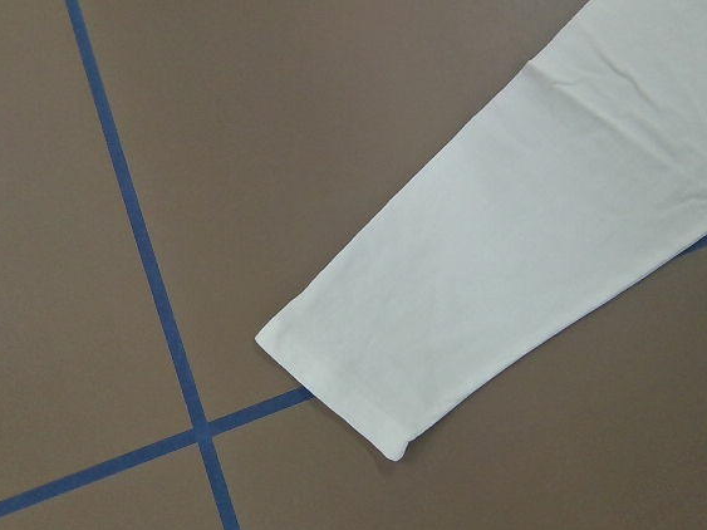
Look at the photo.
Input: Is distance camera to the surface at column 627, row 304 smaller than 8.1 in? Answer yes or no.
Output: No.
Input: Compute the depth of the surface at column 155, row 48 in camera coordinates. [inches] Reply in plain English.
Output: Somewhere near 18 in.
Input: Is the gap between the camera and the surface at column 654, row 392 smaller than 39 in? Answer yes or no.
Output: Yes.
Input: Is the surface at column 413, row 113 more distant from the camera than 10 in? Answer yes or no.
Output: Yes.
Input: The surface at column 155, row 48 and the surface at column 627, row 304: distance? [inches] Reply in plain English.
Output: My estimate is 16 in.
Input: I'd like the distance from the camera to the surface at column 339, row 335. [inches] Reply in plain English.
Output: It's roughly 16 in from the lens.
Input: distance camera the surface at column 215, row 45
[inches] Reply in plain English.
Output: 18 in or so.
